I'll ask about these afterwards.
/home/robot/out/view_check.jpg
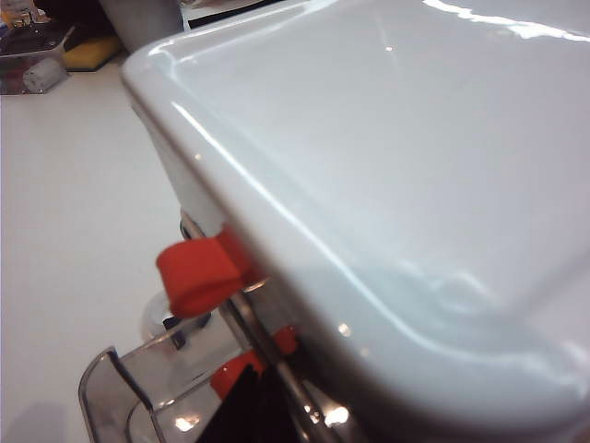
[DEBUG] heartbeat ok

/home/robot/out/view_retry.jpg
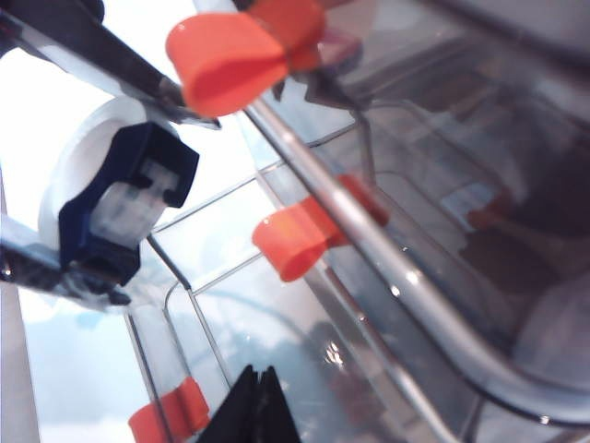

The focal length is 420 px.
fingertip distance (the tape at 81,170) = 7 cm
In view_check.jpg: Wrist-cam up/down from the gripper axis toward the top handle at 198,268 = up
